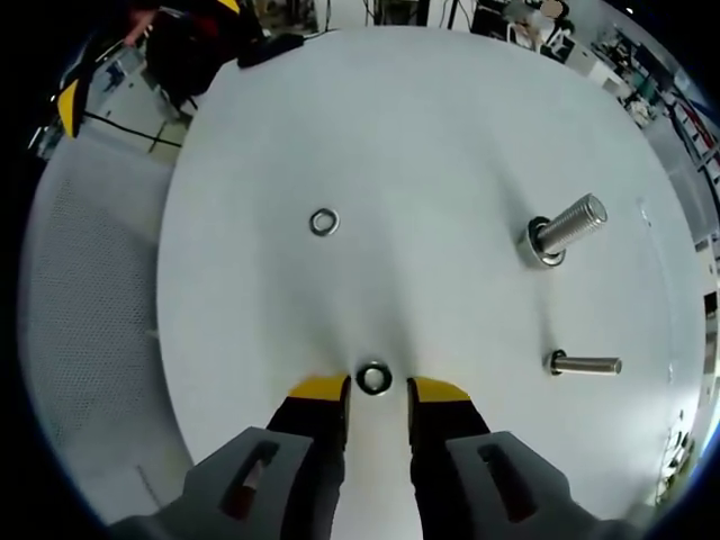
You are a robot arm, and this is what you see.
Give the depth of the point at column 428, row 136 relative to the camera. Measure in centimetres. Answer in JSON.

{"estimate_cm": 16.3}

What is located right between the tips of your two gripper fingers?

A small, dark-rimmed metal ring is between the fingertips.

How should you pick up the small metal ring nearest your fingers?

Pinch it gently by its outer edge.

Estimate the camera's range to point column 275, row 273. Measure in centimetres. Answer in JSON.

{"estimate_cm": 13.8}

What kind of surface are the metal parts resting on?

They are resting on a plain, smooth white surface.

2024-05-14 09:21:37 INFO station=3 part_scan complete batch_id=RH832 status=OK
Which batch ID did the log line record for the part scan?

RH832

